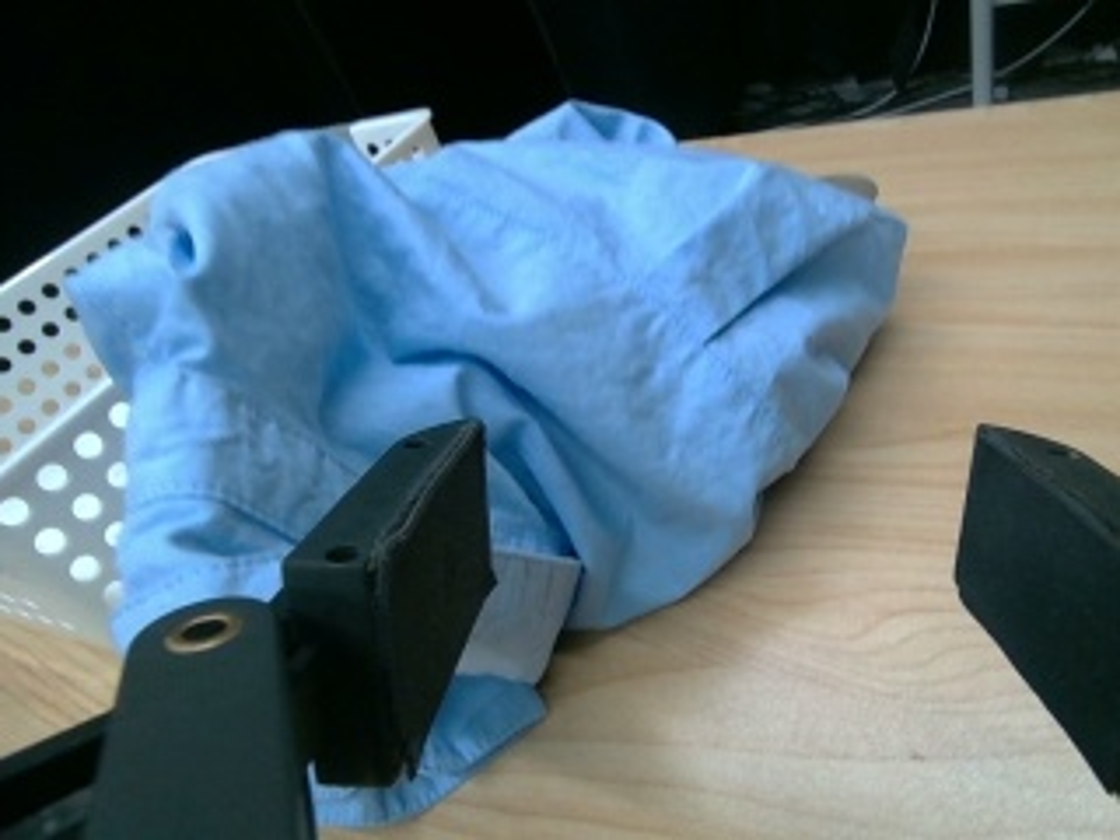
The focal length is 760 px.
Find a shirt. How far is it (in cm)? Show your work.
Position in the image: (495, 334)
Opposite edges: (213, 155), (686, 593)
Span in the image = sqrt((686 - 213)^2 + (593 - 155)^2) = 645 px
Real span: about 16.2 cm
Depth = focal length * real span / span in the image = 760 * 16.2 / 645 = 19.1 cm
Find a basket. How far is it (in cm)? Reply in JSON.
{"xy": [22, 404], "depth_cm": 40.3}
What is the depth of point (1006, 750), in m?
0.169
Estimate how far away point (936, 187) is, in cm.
35.1
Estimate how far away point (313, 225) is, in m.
0.176
